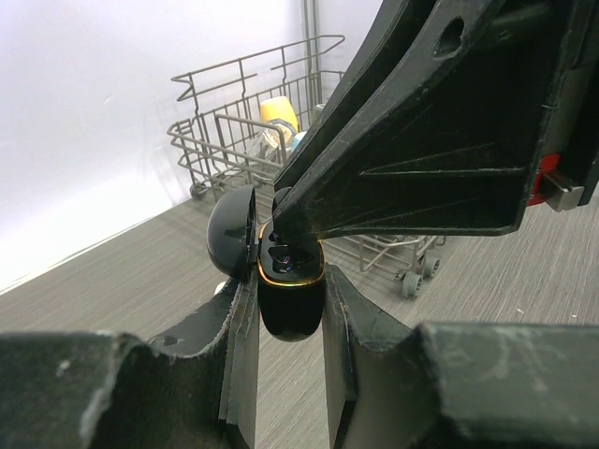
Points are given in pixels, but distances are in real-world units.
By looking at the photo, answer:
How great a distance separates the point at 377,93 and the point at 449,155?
0.029 m

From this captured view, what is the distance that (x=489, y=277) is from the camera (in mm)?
488

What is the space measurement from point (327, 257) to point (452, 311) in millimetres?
190

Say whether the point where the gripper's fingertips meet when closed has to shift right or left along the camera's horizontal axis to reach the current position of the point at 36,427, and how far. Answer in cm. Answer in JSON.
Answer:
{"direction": "left", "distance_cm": 1.8}

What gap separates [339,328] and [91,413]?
59 mm

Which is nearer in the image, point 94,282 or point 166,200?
point 94,282

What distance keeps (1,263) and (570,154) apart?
727 mm

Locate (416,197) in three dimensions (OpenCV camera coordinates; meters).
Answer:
(0.038, -0.010, 0.122)

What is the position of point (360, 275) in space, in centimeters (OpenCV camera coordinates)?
(8.4, 6.8, 51.3)

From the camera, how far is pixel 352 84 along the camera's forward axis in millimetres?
125

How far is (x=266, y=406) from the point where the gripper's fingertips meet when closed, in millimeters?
267

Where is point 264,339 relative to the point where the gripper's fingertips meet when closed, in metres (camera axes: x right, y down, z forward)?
(-0.039, 0.115, 0.285)

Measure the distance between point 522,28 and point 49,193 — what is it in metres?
0.689

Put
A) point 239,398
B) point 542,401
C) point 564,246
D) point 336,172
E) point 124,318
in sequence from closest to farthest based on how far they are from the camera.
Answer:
point 542,401
point 239,398
point 336,172
point 124,318
point 564,246

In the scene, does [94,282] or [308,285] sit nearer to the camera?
[308,285]

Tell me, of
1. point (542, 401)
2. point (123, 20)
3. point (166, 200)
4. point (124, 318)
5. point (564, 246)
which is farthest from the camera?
point (166, 200)

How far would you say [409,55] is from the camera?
0.318 ft

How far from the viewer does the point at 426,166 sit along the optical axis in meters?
0.110

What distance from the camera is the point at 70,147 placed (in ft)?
1.956

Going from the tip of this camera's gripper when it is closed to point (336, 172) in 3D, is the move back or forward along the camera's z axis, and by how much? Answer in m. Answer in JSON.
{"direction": "back", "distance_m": 0.036}

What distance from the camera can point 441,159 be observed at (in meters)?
0.109

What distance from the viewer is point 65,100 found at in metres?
0.570

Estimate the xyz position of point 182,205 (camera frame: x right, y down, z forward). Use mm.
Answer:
(-236, -43, 733)

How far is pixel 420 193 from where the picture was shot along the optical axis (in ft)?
0.397

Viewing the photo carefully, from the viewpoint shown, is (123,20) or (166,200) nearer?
(123,20)

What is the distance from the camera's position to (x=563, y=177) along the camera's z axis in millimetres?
110

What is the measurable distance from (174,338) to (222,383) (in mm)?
15
